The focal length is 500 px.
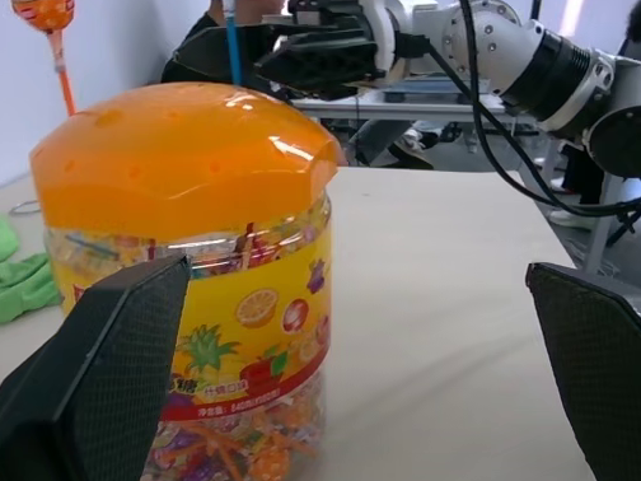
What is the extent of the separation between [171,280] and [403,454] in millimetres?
246

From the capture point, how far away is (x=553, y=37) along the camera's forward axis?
0.34 metres

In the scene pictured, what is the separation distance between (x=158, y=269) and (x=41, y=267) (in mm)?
478

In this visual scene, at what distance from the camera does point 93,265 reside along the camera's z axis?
0.20 metres

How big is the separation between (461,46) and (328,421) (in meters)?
0.26

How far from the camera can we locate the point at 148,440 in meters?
0.08

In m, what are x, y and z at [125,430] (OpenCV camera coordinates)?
(-0.027, 0.027, 0.070)

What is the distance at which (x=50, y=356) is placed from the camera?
0.208 ft

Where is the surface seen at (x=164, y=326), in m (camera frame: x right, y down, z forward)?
(-0.027, 0.015, 0.088)

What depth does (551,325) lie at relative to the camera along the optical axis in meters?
0.09

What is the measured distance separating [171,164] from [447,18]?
24.2cm

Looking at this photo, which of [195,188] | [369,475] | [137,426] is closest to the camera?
[137,426]

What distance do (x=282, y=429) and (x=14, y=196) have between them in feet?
2.08

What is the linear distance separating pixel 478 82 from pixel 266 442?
267mm

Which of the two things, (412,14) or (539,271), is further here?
(412,14)

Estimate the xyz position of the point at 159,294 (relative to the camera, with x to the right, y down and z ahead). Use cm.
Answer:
(-2.7, 0.9, 8.6)

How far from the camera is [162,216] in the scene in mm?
186

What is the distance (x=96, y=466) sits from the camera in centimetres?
6.3

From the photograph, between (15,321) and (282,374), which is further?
(15,321)

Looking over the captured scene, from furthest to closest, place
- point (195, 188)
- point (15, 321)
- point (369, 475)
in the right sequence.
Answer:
1. point (15, 321)
2. point (369, 475)
3. point (195, 188)

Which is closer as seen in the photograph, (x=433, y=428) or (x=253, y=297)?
(x=253, y=297)

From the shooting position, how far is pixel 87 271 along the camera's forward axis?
0.21 metres

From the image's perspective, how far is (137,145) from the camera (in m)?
0.19
